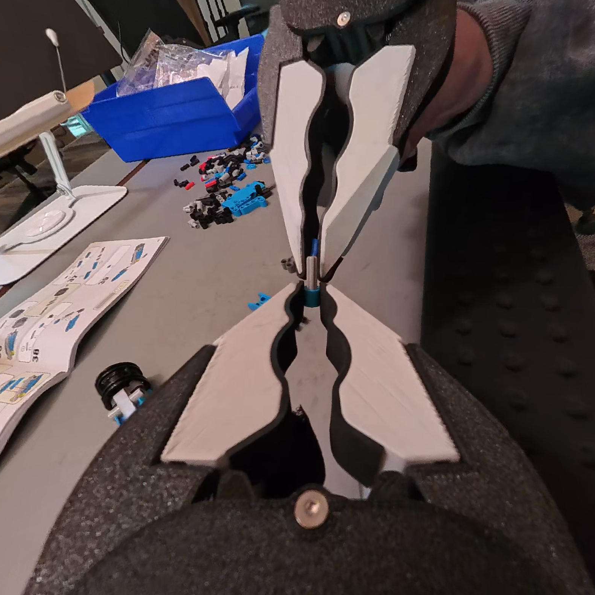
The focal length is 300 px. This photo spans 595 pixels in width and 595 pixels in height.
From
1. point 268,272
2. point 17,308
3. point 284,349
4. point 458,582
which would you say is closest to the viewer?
point 458,582

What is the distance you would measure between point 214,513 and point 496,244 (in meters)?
0.24

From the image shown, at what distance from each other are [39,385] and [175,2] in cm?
200.2

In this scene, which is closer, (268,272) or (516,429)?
(516,429)

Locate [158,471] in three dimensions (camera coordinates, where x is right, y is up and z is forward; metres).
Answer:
(-0.027, -0.035, 0.061)

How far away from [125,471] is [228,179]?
443 mm

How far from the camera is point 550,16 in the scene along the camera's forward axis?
0.17 m

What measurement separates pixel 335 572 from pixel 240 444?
30mm

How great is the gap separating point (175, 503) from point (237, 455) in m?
0.01

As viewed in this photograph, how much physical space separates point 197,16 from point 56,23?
372.5cm

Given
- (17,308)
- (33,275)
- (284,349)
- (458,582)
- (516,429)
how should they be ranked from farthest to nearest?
1. (33,275)
2. (17,308)
3. (516,429)
4. (284,349)
5. (458,582)

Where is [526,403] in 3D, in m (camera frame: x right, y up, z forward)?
(0.115, -0.054, 0.143)

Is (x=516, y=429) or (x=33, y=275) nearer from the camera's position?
(x=516, y=429)

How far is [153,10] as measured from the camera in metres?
1.45

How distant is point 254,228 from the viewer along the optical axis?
13.97 inches

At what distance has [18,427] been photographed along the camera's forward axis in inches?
10.02

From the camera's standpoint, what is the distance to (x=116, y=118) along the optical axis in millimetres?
548

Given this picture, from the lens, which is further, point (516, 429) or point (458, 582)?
point (516, 429)

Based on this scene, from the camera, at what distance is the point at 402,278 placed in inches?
9.66

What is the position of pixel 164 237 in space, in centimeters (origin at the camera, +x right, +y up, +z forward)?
(-16.0, 7.2, 38.8)

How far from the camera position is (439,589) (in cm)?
4.0

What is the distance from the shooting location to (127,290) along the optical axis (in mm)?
336

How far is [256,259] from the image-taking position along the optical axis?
1.037 ft
